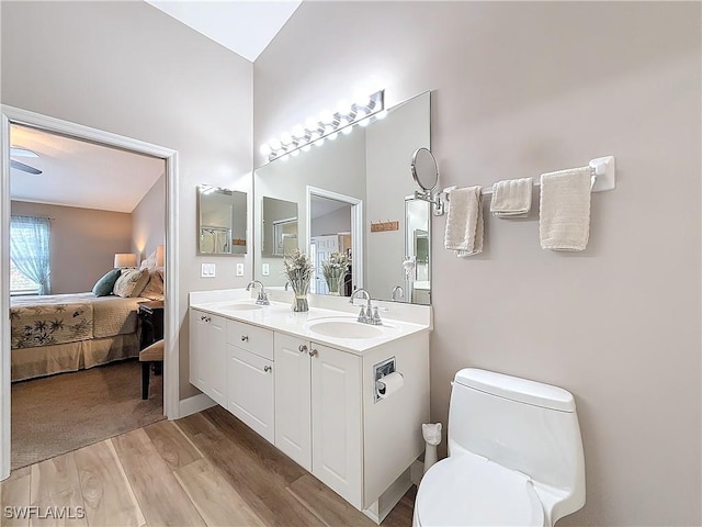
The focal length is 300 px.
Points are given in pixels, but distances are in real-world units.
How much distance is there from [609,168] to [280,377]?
5.36ft

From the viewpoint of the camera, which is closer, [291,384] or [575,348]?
[575,348]

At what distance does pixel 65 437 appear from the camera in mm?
1971

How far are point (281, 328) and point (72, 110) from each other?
1.87 meters

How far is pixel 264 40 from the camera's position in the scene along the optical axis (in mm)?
2566

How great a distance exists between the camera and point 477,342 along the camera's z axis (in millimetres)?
1425

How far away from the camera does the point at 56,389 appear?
2.72 m

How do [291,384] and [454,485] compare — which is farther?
[291,384]

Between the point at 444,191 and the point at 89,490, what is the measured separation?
2.33m

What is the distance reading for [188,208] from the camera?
2.34 m

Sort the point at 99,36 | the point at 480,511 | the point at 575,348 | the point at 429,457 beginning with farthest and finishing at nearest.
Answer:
the point at 99,36 > the point at 429,457 > the point at 575,348 > the point at 480,511

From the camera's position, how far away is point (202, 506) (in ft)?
4.70

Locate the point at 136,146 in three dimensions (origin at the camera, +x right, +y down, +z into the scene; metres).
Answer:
(-1.48, -0.81, 2.09)

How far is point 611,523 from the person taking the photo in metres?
1.11

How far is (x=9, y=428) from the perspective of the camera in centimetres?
168

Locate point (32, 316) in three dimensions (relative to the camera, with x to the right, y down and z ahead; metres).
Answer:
(-3.14, 0.52, 2.98)

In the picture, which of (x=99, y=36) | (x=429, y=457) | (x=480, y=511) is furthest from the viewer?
(x=99, y=36)

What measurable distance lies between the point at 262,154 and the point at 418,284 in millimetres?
1886

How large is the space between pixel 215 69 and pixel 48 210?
5148mm

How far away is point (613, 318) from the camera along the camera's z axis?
3.60ft

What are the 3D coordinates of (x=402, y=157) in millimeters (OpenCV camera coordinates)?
(290, -601, 1721)

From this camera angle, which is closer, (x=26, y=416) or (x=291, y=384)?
(x=291, y=384)

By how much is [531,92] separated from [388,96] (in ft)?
2.51
